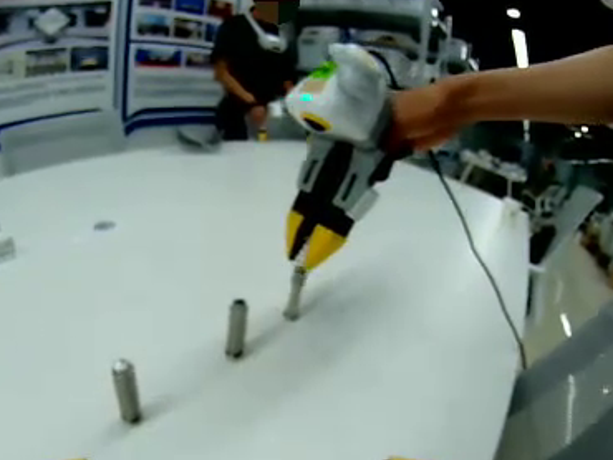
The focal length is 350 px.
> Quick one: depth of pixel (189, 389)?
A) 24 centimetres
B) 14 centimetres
A)
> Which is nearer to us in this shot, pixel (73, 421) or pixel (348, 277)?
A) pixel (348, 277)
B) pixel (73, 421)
B)
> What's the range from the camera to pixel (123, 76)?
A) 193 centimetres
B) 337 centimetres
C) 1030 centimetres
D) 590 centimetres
A)
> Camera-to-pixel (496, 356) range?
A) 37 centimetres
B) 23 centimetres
A)
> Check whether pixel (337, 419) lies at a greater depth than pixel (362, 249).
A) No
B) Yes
A)
